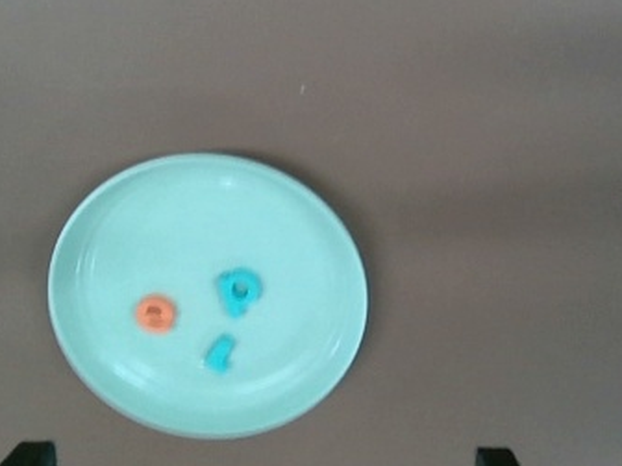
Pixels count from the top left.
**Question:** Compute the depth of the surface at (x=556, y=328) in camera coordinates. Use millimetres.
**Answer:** 483 mm

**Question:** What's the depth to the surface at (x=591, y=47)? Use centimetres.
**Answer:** 40.9 cm

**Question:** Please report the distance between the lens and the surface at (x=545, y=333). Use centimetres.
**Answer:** 48.5 cm

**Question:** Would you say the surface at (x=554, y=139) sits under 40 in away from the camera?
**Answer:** yes

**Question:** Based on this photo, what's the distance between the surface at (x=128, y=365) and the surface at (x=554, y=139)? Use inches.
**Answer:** 12.3 in

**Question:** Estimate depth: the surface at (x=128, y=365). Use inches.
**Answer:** 19.2 in

